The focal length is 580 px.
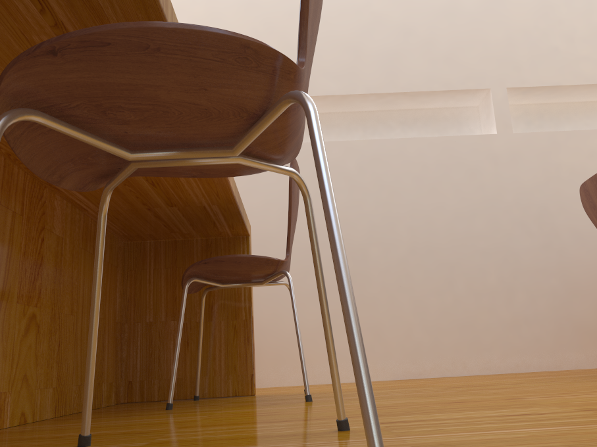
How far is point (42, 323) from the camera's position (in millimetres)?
1407

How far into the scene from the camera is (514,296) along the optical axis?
282cm

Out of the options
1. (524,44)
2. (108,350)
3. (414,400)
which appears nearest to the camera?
(414,400)

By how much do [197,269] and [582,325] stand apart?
204cm

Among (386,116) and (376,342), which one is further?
(386,116)

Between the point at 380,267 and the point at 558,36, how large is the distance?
163cm

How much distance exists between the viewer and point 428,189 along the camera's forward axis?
9.68ft

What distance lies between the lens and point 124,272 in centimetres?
208

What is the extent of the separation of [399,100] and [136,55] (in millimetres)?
2778

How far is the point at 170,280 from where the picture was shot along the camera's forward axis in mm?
2075

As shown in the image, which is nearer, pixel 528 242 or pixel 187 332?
pixel 187 332

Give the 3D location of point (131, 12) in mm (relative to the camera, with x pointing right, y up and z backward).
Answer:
(-221, 279, -777)

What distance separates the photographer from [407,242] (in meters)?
2.89

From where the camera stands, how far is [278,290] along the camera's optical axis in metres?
2.83

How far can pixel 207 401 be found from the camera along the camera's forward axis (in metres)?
1.78

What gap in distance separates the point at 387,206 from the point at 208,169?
2224mm

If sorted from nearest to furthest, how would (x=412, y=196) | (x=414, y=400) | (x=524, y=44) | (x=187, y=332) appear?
1. (x=414, y=400)
2. (x=187, y=332)
3. (x=412, y=196)
4. (x=524, y=44)

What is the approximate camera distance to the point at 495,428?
2.43 ft

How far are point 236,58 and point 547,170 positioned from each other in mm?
2775

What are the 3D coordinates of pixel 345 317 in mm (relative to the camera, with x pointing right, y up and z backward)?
(38, -75, -468)

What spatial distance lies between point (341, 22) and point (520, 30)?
3.22 ft

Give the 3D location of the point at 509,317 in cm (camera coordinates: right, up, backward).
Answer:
(102, -45, -280)

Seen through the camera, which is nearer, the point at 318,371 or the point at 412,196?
the point at 318,371
